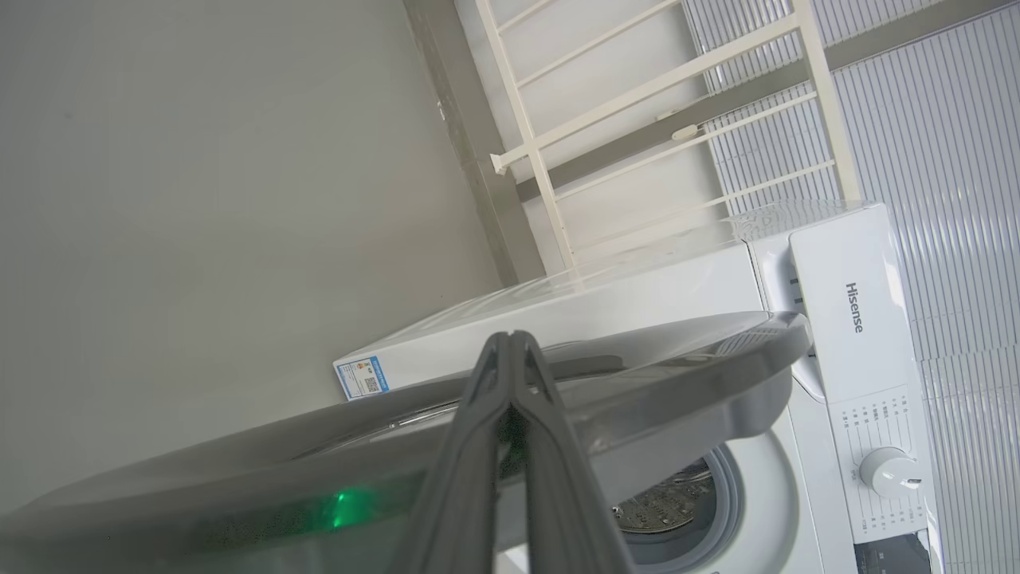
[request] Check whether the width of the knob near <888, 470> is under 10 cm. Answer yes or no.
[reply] Yes
